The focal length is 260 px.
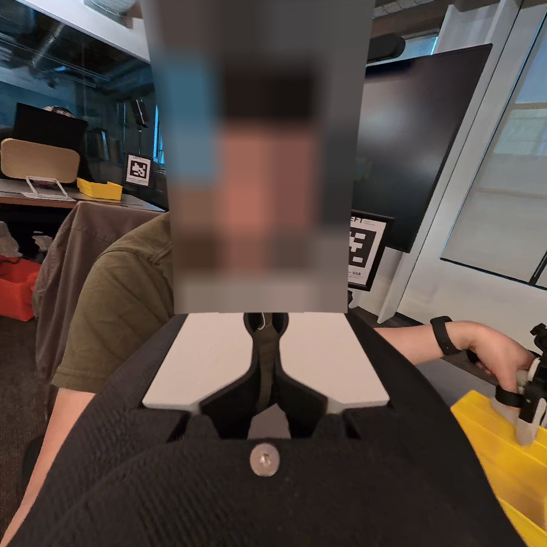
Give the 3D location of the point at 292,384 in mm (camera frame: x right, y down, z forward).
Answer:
(5, 30, 68)

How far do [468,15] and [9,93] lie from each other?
214.92 inches

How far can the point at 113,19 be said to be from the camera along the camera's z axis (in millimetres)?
3290

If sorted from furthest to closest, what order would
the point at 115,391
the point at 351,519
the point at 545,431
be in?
the point at 545,431
the point at 115,391
the point at 351,519

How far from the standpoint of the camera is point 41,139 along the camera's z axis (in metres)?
1.38

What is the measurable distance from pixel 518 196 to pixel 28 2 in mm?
5301

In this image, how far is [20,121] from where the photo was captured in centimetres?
125.2

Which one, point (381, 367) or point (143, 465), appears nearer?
point (143, 465)

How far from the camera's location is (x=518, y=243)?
228.6 centimetres

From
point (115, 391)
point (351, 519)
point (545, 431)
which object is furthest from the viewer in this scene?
point (545, 431)

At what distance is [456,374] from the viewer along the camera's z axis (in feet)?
2.26

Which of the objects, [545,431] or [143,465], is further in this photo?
[545,431]

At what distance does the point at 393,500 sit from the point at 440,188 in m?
3.05

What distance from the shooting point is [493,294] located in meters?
2.37

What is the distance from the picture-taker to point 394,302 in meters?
2.79

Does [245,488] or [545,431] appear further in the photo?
[545,431]

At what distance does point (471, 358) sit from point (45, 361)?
85.4 centimetres

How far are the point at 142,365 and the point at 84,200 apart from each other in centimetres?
203.1

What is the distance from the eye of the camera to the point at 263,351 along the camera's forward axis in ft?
1.70

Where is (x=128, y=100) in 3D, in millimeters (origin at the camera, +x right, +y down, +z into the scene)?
(-2292, -2710, 4094)

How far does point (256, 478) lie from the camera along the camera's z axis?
0.05 m

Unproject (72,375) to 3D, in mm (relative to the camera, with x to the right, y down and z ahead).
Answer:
(-219, 112, 272)

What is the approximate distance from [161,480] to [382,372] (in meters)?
0.06
